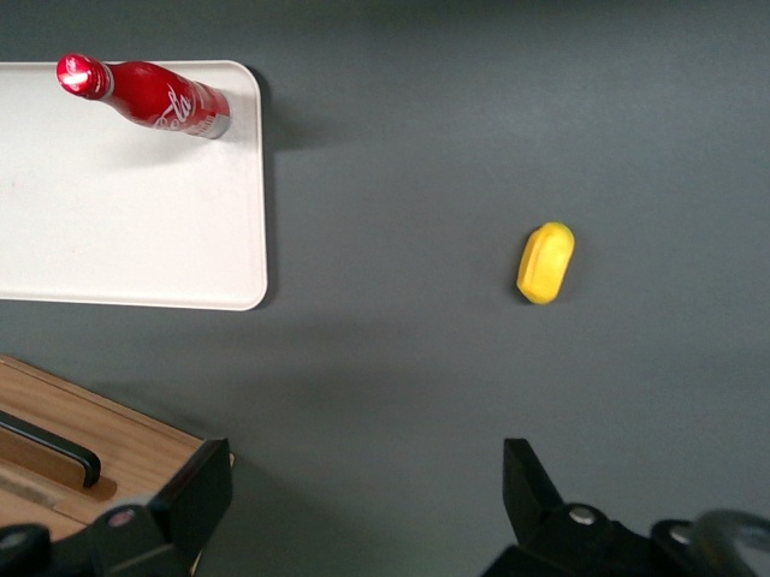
Query: How about the bottle, does it exceed 10 cm across?
Result: No.
Query: Say the depth of the tray seen at (124,213). (in cm)
Result: 52.5 cm.
Query: The bottle — depth? (in cm)
Result: 37.1 cm.
